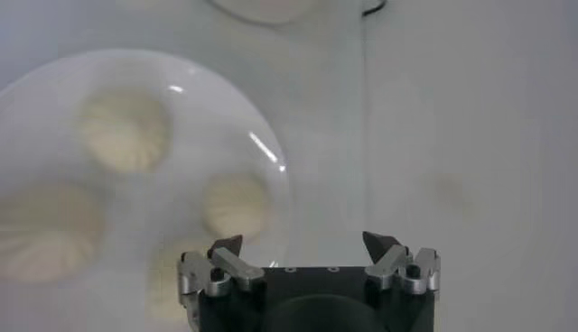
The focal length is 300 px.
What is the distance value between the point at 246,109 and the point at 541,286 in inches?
15.42

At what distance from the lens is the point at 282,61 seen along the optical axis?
1.471ft

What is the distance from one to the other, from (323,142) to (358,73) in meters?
0.168

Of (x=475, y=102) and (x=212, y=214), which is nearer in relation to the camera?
(x=212, y=214)

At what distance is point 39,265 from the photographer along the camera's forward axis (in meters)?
0.253

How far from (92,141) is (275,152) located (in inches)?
7.91

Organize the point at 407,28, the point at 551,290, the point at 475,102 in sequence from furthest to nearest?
1. the point at 407,28
2. the point at 475,102
3. the point at 551,290

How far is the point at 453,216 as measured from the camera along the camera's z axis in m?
0.407

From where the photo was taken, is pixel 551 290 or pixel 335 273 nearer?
pixel 335 273

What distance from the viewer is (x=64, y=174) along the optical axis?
273 millimetres

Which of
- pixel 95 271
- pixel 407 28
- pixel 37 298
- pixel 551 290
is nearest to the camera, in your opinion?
pixel 37 298

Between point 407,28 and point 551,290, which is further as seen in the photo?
point 407,28

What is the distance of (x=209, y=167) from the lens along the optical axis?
35.7 centimetres

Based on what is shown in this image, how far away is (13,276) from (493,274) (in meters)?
0.491

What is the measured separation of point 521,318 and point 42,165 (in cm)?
51.8

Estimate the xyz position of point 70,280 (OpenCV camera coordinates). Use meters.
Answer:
(-0.200, 0.099, 0.268)

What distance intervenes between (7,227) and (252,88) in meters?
0.294

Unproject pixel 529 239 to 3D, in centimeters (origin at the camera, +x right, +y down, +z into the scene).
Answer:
(27.2, 7.8, 33.6)

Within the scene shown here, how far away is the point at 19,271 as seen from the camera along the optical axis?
9.60 inches

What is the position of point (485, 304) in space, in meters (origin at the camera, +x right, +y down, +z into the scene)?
(0.240, 0.164, 0.363)

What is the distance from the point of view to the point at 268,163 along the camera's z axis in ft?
1.279

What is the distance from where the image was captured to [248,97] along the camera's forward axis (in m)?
0.406

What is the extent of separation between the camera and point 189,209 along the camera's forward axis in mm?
338
